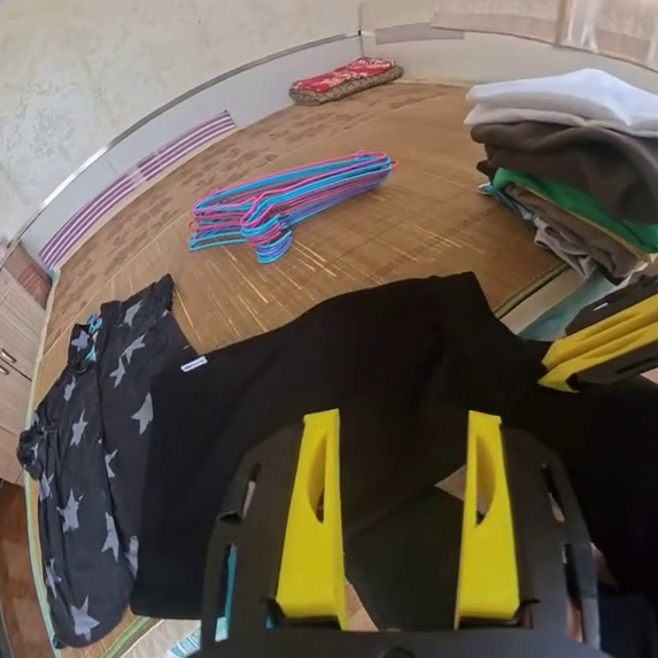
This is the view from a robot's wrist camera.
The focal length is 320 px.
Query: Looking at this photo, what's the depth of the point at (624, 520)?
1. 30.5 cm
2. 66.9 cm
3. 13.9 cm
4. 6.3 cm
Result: 3. 13.9 cm
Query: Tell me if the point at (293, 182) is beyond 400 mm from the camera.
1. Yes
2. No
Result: 1. Yes
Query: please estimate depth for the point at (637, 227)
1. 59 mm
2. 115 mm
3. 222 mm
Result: 3. 222 mm
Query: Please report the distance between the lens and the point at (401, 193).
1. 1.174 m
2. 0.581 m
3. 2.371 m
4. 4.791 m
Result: 2. 0.581 m
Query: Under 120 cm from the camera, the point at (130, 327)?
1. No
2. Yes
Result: 2. Yes
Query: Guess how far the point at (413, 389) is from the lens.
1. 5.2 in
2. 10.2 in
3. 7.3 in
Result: 2. 10.2 in
